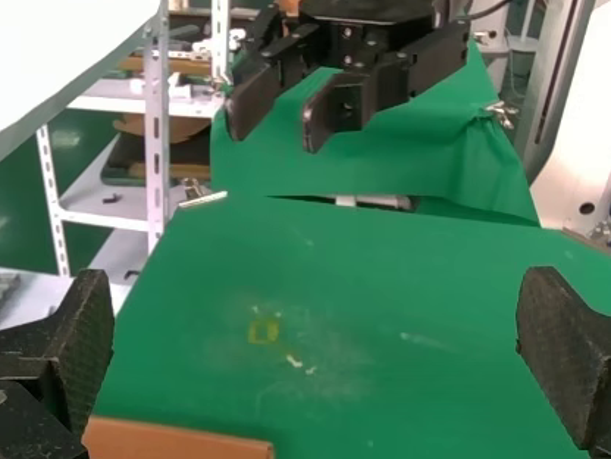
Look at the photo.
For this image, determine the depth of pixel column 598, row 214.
Around 206.2 centimeters.

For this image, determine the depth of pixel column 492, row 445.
Around 60.0 centimeters.

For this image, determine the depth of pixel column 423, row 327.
Around 73.4 centimeters.

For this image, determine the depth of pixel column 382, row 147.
Around 146.5 centimeters.

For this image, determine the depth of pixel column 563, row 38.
Around 183.7 centimeters.

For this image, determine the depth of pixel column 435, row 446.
Around 59.1 centimeters.

